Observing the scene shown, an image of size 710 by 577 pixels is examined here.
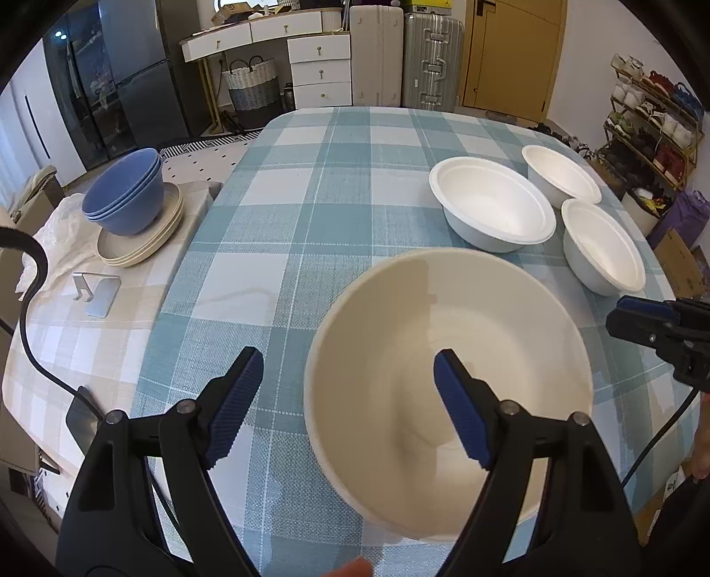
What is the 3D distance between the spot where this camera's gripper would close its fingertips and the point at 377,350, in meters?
0.078

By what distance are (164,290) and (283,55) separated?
214.3cm

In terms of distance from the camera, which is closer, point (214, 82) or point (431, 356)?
point (431, 356)

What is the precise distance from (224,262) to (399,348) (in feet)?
0.673

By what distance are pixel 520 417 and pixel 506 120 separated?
9.916 feet

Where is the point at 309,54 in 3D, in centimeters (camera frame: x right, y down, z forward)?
(-27.7, -152.5, 137.8)

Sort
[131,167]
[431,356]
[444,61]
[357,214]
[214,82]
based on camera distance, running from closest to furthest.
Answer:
[431,356] → [357,214] → [131,167] → [444,61] → [214,82]

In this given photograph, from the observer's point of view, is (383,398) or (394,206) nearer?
(383,398)

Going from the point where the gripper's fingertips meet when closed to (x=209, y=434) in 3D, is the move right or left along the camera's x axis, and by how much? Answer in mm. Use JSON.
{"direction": "left", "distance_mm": 41}

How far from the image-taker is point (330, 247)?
29.0 centimetres

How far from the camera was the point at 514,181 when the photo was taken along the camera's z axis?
0.299 m

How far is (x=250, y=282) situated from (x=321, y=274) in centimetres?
7.5

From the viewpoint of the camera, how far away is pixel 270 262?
27.9 centimetres

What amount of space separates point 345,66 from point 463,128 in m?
1.511

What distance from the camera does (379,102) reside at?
1696mm

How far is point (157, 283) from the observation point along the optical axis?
0.390 meters

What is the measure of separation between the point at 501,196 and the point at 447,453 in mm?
315

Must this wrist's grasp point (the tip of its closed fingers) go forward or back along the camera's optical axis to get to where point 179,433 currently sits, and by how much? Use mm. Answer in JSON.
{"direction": "back", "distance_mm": 74}

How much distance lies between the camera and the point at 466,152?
0.430m

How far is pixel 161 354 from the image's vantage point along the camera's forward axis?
0.698 ft

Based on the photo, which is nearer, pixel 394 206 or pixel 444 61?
pixel 394 206

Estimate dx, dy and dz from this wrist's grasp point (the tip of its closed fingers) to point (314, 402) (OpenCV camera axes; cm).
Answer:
(-2.1, 4.0, 2.0)

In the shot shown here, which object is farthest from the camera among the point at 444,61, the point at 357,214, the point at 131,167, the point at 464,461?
the point at 444,61

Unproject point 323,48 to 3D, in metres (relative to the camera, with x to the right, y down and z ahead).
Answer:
(-0.181, -1.550, 1.343)

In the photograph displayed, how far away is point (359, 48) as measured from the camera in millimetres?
1352

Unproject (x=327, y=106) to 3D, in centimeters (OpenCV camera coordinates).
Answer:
(-16.8, -126.1, 171.3)

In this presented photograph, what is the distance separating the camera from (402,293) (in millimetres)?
217
